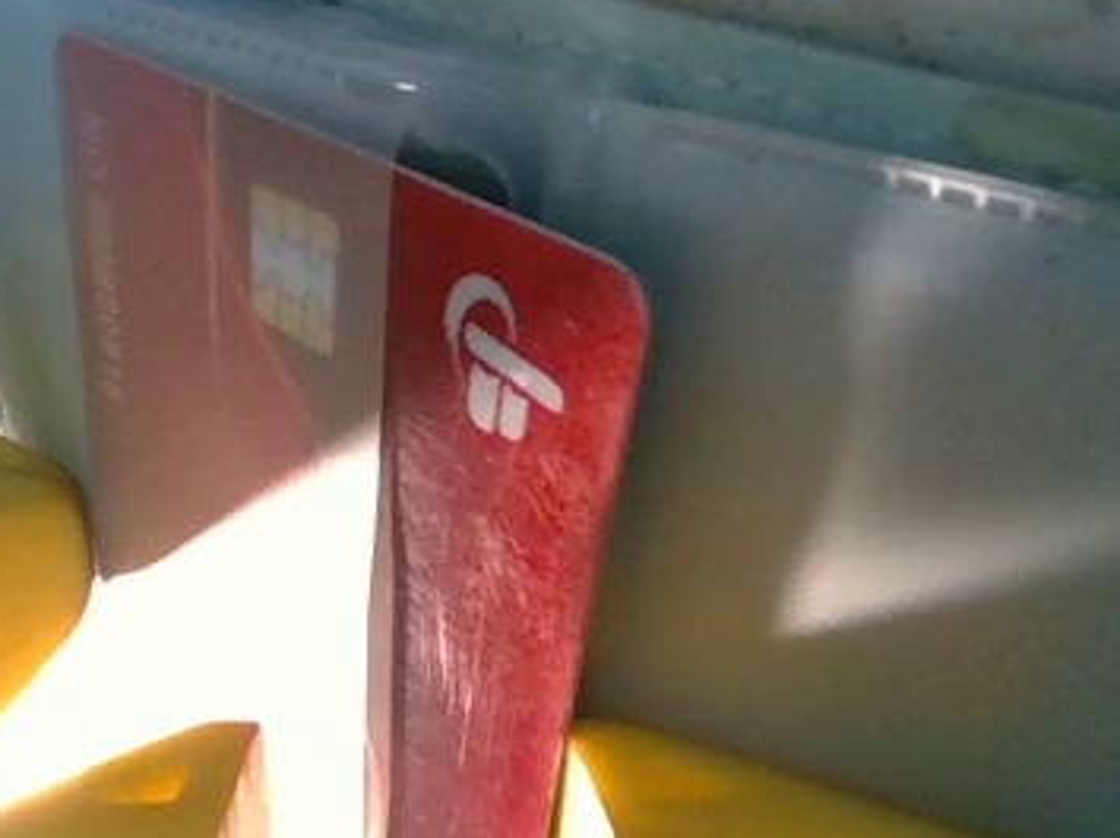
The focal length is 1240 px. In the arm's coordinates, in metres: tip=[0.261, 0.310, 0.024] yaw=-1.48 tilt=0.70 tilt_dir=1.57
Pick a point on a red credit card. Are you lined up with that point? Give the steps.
Red credit card: pixel (495, 627)
Going straight down, the gripper lands at: (437, 757)
Error right in the image: about 0.005 m
Error up in the image: about 0.016 m
Image right, in the arm's axes = (cos(yaw), sin(yaw)) = (cos(-1.48), sin(-1.48)) = (0.091, -0.996)
Image up, in the arm's axes = (-sin(yaw), cos(yaw)) = (0.996, 0.091)
Move = error right * image right + error up * image up = 0.005 * (0.091, -0.996) + 0.016 * (0.996, 0.091) = (0.016, -0.004) m
Goal = tip + move = (0.261, 0.310) + (0.016, -0.004) = (0.277, 0.306) m
Length of the move = sqrt(0.016^2 + (-0.004)^2) = 0.016 m
Lined up (within 0.02 m)? 0.016 < 0.02, so yes
